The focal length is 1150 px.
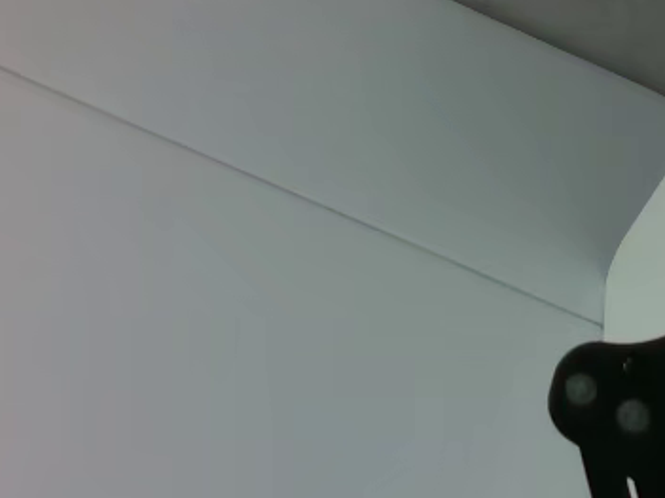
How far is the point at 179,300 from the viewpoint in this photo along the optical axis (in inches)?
24.68

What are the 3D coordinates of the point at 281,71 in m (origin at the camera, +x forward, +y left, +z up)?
(0.819, 0.036, 0.125)

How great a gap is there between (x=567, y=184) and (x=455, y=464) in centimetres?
32.3

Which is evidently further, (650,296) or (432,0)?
(432,0)

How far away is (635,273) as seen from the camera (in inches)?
30.43

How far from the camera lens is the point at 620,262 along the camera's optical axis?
0.828 metres

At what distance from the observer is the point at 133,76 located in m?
0.744

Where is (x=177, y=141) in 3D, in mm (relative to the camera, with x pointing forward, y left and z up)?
(720, 95, 66)

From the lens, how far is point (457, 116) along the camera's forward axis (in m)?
0.882

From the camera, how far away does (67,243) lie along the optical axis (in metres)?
0.620

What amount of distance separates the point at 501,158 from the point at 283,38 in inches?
7.23

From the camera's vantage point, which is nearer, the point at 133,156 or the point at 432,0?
the point at 133,156

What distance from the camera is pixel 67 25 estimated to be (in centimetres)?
74.9

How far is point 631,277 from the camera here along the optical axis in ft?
2.545

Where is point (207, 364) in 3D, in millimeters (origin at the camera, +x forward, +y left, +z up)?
(605, 65, -60)

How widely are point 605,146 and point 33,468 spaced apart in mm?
588

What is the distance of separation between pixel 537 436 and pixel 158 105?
31.1 centimetres

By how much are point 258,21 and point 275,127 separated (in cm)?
11.5

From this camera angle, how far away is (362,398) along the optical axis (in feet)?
2.088

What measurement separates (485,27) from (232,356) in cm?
49.0

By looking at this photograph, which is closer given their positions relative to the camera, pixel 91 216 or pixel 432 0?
pixel 91 216
